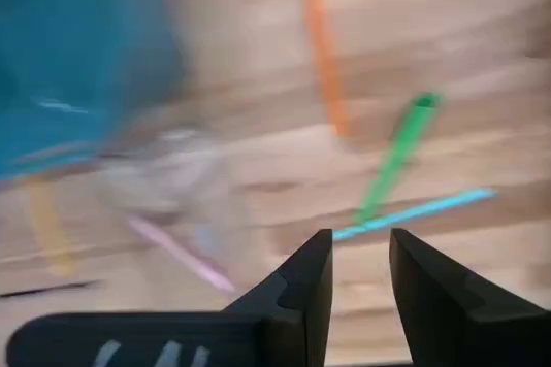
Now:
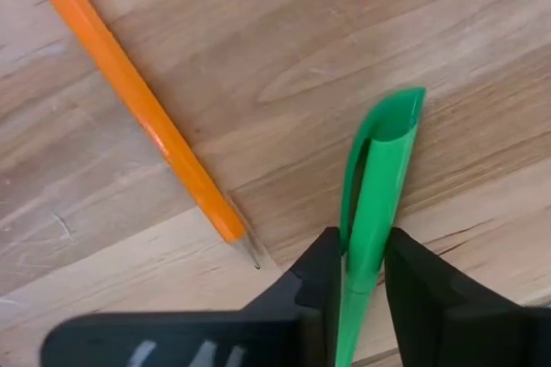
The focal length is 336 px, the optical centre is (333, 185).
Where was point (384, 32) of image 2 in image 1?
[407, 83]
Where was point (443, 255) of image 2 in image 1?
[410, 167]
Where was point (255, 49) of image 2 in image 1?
[367, 79]
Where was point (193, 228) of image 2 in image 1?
[324, 132]
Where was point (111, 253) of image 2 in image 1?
[291, 135]
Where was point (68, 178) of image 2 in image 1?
[290, 104]
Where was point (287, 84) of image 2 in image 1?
[373, 91]
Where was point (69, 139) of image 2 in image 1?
[298, 91]
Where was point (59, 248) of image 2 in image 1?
[274, 128]
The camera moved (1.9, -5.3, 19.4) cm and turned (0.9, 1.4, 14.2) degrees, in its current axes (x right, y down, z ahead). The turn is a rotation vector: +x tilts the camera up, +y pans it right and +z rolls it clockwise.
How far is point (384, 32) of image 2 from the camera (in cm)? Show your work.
In image 1: (407, 83)
Lens distortion: small
Corrected for the turn = (407, 83) rotated by (-0.9, -1.4, -14.2) degrees = (372, 75)
Shift in y = 75 - 32 = 43 px
Pixels from centre = 75 - 185 = -110 px
Depth = (focal length · move down - pixels from centre · move ahead) / shift = (336 · (-5.3) - (-110) · 19.4) / 43 = (-1780.8 - (-2134)) / 43 = 353.2 / 43 = 8.2 cm
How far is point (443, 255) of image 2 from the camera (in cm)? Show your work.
In image 1: (410, 167)
Lens distortion: small
Corrected for the turn = (410, 167) rotated by (-0.9, -1.4, -14.2) degrees = (395, 155)
Shift in y = 155 - 255 = -100 px
Pixels from centre = 155 - 185 = -30 px
Depth = (focal length · move down - pixels from centre · move ahead) / shift = (336 · (-5.3) - (-30) · 19.4) / (-100) = (-1780.8 - (-582)) / (-100) = -1198.8 / (-100) = 12.0 cm
